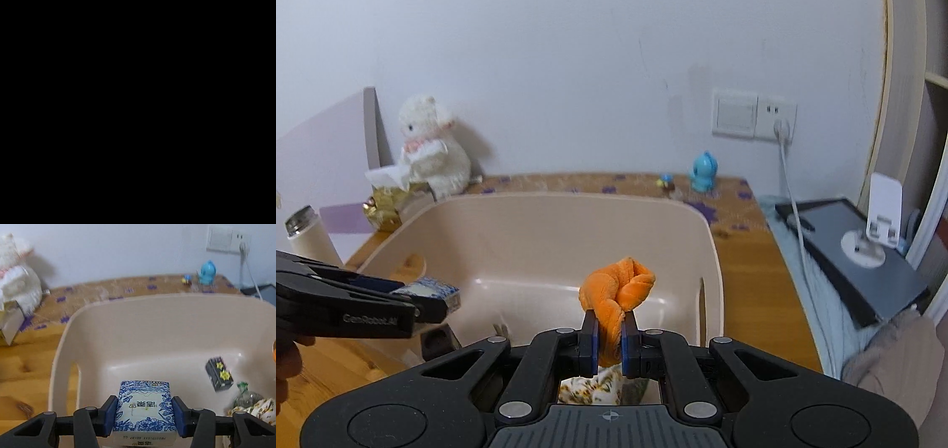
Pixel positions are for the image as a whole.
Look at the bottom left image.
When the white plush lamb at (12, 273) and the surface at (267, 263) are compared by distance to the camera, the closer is the white plush lamb at (12, 273).
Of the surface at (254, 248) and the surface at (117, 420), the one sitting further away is the surface at (254, 248).
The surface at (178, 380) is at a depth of 28 cm.
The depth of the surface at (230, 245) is 53 cm.
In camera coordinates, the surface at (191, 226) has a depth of 49 cm.
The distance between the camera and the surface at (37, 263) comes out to 48 cm.
